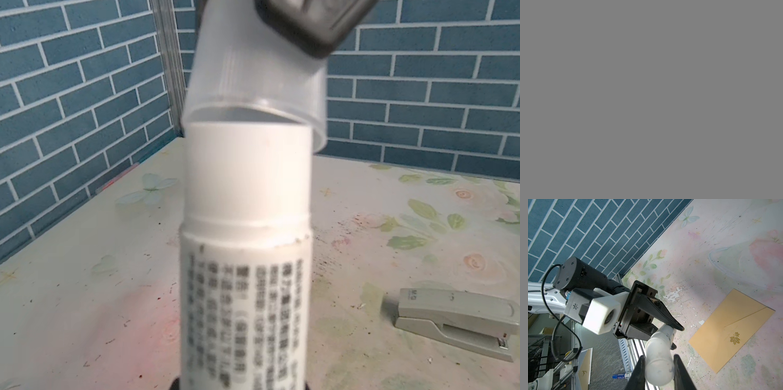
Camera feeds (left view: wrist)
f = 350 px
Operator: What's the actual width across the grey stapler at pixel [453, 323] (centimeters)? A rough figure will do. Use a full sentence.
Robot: From the image, the width of the grey stapler at pixel [453, 323] is estimated at 5 cm.
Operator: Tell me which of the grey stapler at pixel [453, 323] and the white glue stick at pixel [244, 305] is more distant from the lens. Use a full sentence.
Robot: Depth comparison of the grey stapler at pixel [453, 323] and the white glue stick at pixel [244, 305]: the farther is the grey stapler.
